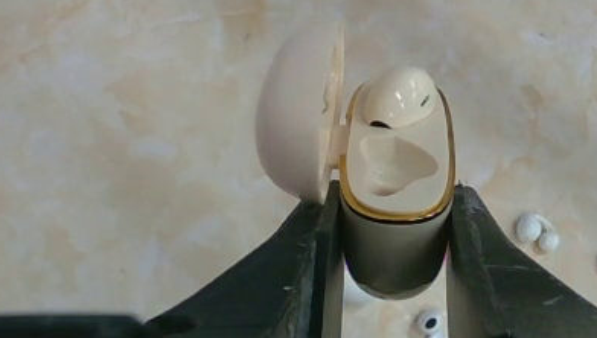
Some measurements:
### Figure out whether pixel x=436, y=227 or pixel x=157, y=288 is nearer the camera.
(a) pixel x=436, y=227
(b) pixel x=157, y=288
a

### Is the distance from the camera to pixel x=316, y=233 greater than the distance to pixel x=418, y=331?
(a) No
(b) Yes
a

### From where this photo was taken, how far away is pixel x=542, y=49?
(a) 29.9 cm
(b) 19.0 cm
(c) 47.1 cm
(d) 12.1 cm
c

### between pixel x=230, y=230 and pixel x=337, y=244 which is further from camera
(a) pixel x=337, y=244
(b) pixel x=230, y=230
b

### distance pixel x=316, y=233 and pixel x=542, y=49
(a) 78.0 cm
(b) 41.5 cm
b

